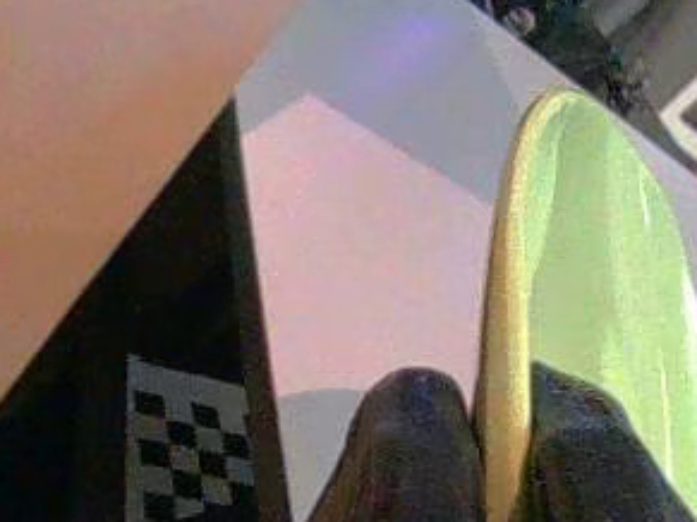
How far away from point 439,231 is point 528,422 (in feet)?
1.411

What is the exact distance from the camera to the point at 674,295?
22.3cm

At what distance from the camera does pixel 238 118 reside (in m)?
0.456

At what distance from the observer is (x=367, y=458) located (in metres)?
0.073

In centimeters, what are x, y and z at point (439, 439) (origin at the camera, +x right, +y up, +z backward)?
(0.7, -1.4, -7.4)

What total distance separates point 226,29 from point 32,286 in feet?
0.439

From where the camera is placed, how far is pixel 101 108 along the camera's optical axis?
332mm

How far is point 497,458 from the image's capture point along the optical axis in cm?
7.6

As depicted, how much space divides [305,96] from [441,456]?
0.456 m

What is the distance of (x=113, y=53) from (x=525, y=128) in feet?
0.726

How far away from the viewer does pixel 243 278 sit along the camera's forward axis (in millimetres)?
383

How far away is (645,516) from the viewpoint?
0.218ft

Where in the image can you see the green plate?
(588,300)

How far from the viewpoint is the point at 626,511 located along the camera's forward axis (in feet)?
0.219

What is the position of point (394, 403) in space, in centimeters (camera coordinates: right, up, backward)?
(0.4, -1.2, -7.9)
